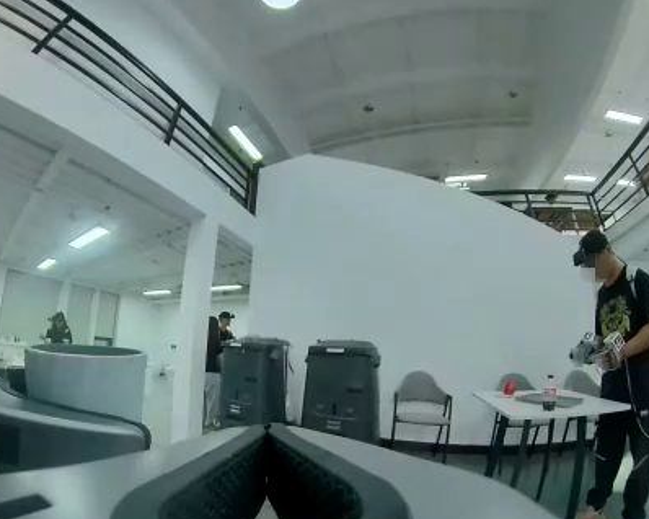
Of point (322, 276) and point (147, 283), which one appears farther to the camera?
point (147, 283)

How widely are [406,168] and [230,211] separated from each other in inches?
225.61

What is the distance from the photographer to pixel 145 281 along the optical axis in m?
4.270

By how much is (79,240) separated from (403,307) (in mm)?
4058

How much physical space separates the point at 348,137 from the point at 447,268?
4.617 metres

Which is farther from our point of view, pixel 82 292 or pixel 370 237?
pixel 82 292

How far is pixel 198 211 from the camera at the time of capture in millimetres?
2277

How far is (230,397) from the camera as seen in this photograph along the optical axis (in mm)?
1795

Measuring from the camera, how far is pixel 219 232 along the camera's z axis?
2661mm

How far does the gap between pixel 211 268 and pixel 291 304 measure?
0.976m

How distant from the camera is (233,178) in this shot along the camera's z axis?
314.8cm

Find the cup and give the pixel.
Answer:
[87, 379]

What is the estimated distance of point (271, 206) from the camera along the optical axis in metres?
3.260

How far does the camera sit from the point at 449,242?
2638 millimetres

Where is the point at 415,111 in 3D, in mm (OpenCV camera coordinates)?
(2098, -3299, 5335)

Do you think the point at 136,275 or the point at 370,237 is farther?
the point at 136,275

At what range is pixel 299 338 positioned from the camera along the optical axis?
2.580 metres

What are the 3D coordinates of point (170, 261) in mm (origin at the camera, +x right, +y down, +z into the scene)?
(-2654, -33, 3774)

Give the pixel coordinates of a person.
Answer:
(613,379)
